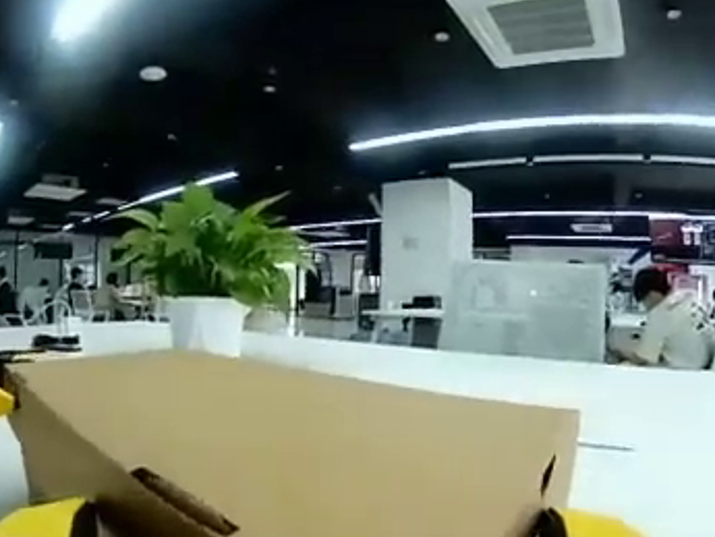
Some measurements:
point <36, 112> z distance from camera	305.2cm.
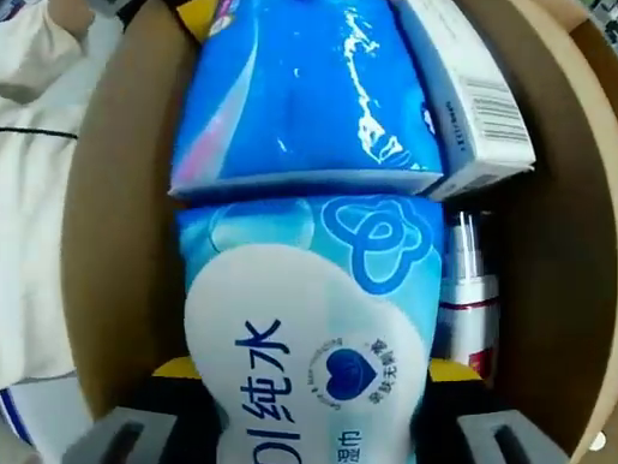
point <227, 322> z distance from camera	6.5cm.
